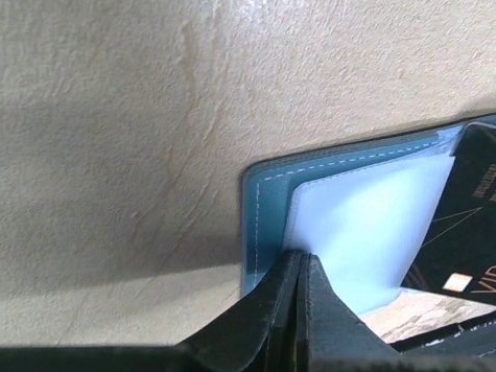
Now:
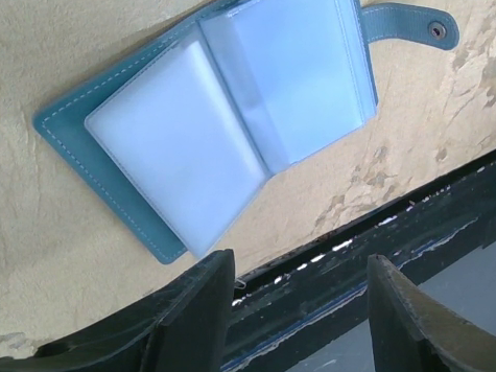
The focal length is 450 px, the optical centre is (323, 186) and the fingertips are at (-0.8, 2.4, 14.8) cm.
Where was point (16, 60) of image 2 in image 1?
[250, 118]
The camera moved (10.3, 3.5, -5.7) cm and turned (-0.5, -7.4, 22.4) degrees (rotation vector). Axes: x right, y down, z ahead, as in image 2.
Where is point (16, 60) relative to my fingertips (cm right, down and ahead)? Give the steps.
In image 1: (250, 118)
Lens distortion: small
Without the rotation = (250, 118) rotated by (0.5, 7.4, -22.4) degrees = (286, 137)
Shift in x = 286 − 16 = 270 px
Pixels from centre = 286 − 323 = -37 px
Depth = (focal length × move right − pixels from centre × move ahead) ÷ shift = (450 × 10.3 − (-37) × (-5.7)) ÷ 270 = (4635 − 210.9) ÷ 270 = 4424.1 ÷ 270 = 16.4 cm
Right of the camera ≈ -11.4 cm
Down from the camera ≈ -4.7 cm
From the fingertips = (right, down, depth) − fingertips = (-11.4, -4.7, 16.4) − (-0.8, 2.4, 14.8) = (-10.6, -7.1, 1.6) cm
Between the fingers? no
